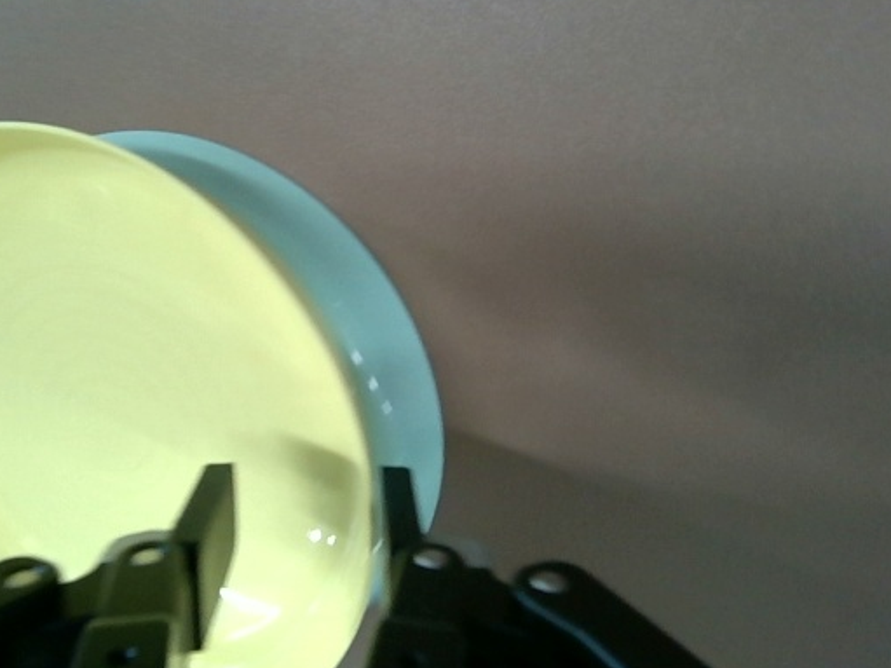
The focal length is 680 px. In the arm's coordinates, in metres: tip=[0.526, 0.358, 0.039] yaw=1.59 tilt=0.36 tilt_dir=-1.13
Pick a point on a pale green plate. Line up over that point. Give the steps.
Pale green plate: at (375, 332)
Going straight down, the gripper lands at: (337, 466)
Offset right in the picture ≈ 0.008 m
Offset up in the picture ≈ 0.035 m
Picture right, in the arm's axes = (cos(yaw), sin(yaw)) = (cos(1.59), sin(1.59)) = (-0.019, 1.000)
Picture up, in the arm's axes = (-sin(yaw), cos(yaw)) = (-1.000, -0.019)
Move = offset right * picture right + offset up * picture up = 0.008 * (-0.019, 1.000) + 0.035 * (-1.000, -0.019) = (-0.035, 0.007) m
Target = tip + move = (0.526, 0.358) + (-0.035, 0.007) = (0.491, 0.365) m
Distance to move = sqrt((-0.035)^2 + 0.007^2) = 0.036 m
Lined up before the move (within 0.02 m)? 0.036 >= 0.02, so no
